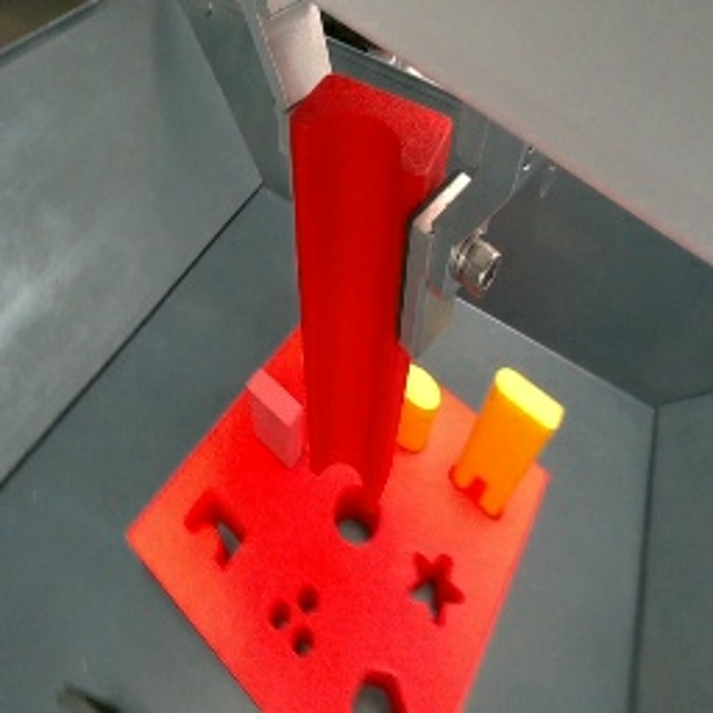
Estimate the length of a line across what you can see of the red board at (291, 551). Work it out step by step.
Physical size ≈ 27.3 cm
Edges: (137, 551), (519, 551)
Size in the image = 519 - 137 = 382 px
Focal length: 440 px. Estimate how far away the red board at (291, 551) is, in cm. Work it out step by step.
Depth = focal length · physical size / size in the image = 440 · 27.3 / 382 = 31.4 cm
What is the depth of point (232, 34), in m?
0.49
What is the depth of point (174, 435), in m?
0.40
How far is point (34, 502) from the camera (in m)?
0.36
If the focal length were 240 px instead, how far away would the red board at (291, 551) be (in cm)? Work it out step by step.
Depth = focal length · physical size / size in the image = 240 · 27.3 / 382 = 17.2 cm
